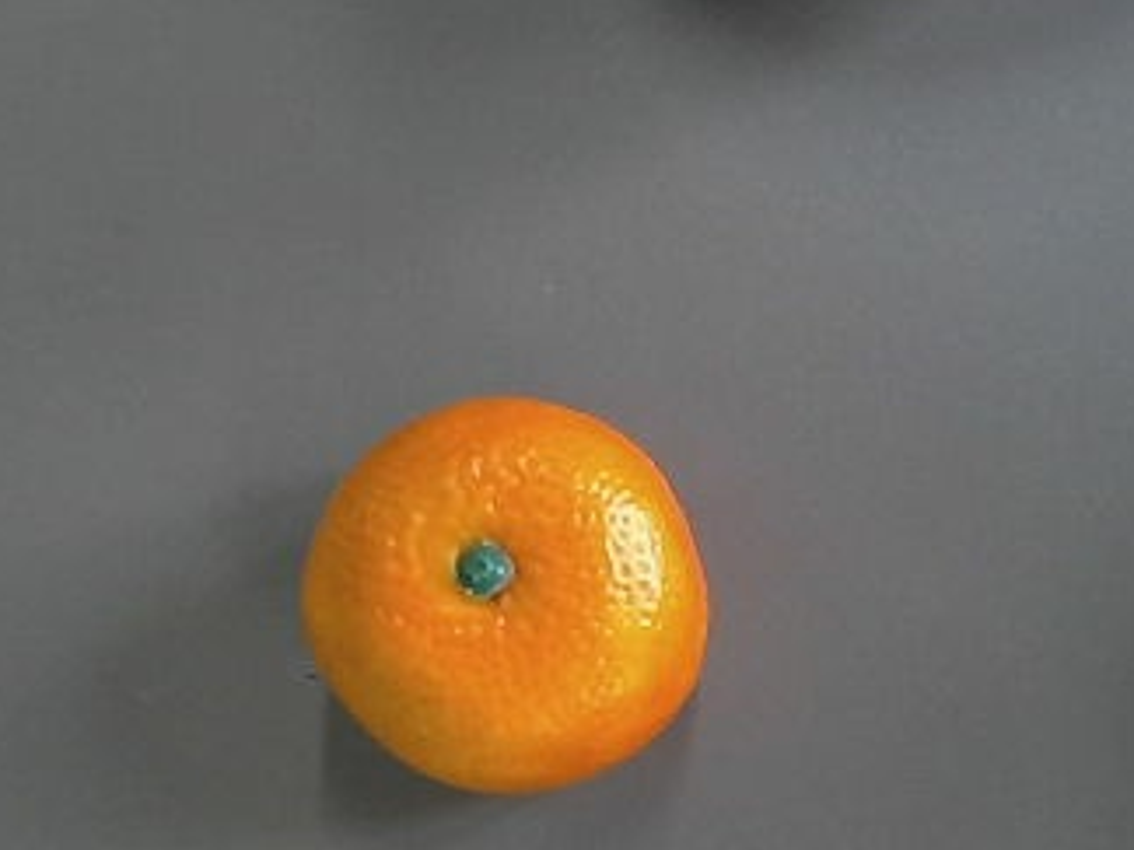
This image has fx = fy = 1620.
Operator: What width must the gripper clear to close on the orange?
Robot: The orange measures 67 mm across.
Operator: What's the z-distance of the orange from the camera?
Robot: The orange sits 269 mm from the camera.
